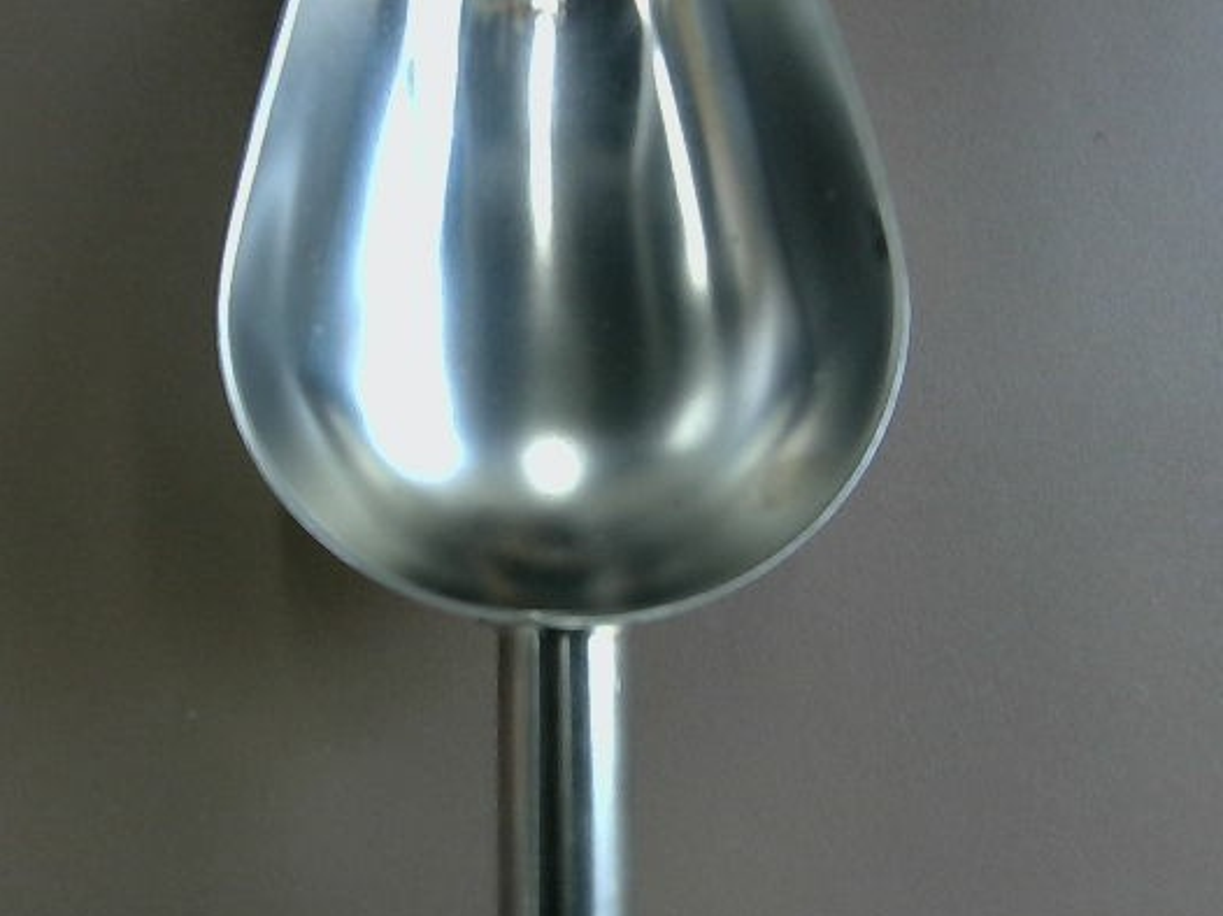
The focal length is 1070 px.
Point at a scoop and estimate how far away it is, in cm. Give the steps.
Pixel: (563, 282)
Opposite edges: (247, 444), (875, 444)
Size in the image = 875 - 247 = 628 px
Physical size ~ 8.8 cm
Depth = focal length * physical size / size in the image = 1070 * 8.8 / 628 = 15.0 cm
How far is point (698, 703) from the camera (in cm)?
20.3
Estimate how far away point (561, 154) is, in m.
0.152
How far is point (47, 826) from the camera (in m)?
0.205
